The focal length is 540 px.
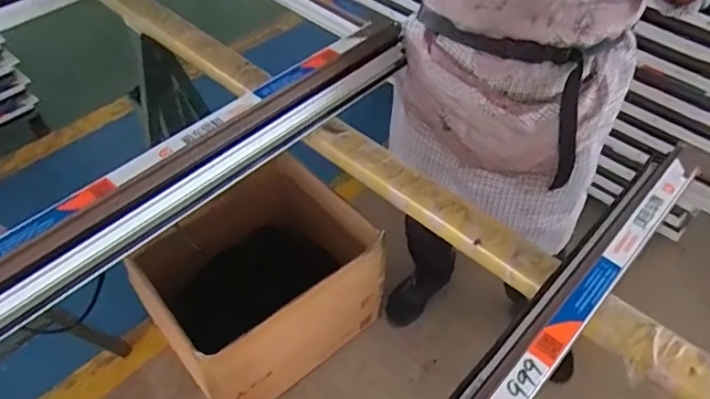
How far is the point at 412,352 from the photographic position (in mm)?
1545

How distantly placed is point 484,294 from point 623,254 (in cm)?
96.9

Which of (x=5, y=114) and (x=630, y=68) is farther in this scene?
(x=5, y=114)

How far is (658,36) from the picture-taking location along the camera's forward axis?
4.248 feet

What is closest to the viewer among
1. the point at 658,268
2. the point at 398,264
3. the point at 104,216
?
the point at 104,216

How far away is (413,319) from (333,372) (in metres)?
0.293

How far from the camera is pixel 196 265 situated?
4.764ft

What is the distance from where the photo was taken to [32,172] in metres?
2.119

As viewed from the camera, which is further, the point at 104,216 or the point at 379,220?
the point at 379,220

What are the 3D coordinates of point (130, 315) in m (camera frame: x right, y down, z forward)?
(-0.595, 0.309, 1.431)

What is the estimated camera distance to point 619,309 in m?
0.642

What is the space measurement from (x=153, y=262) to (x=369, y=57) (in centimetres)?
83.6

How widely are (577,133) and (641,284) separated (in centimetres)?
118.6

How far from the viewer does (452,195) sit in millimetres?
764

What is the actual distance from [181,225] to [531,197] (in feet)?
2.889

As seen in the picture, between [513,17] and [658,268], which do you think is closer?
[513,17]

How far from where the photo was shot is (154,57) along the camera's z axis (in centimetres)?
113.4

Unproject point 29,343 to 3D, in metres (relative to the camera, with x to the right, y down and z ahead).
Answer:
(-0.789, 0.351, 1.312)

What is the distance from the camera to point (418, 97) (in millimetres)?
912

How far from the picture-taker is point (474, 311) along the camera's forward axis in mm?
1543

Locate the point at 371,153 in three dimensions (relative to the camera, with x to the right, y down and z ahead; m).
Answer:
(0.024, -0.066, 0.792)

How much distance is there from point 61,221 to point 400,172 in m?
0.430

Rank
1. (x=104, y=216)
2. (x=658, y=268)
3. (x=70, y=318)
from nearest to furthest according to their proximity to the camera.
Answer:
(x=104, y=216)
(x=70, y=318)
(x=658, y=268)
